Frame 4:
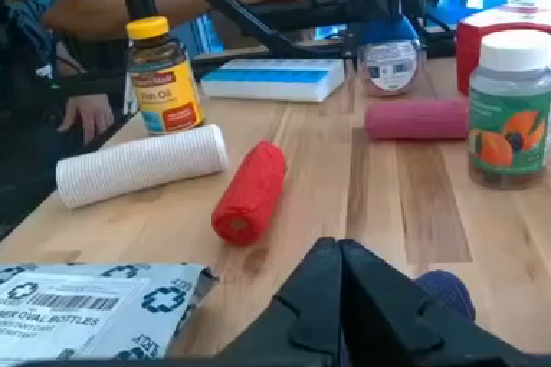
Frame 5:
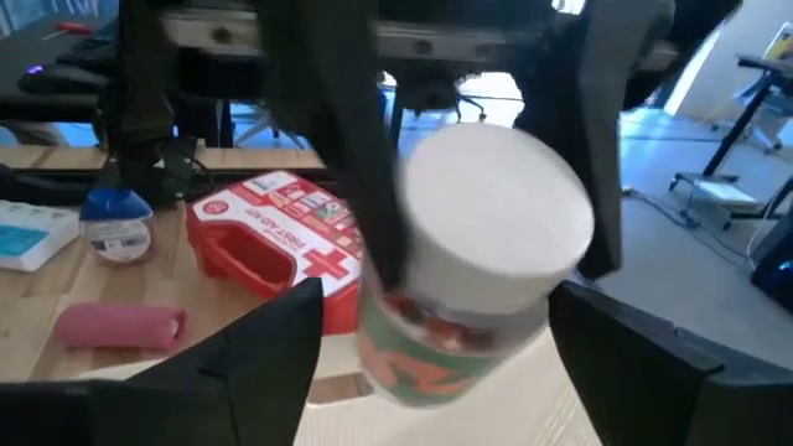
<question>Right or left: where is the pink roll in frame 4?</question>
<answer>right</answer>
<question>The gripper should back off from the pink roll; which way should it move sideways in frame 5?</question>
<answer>right</answer>
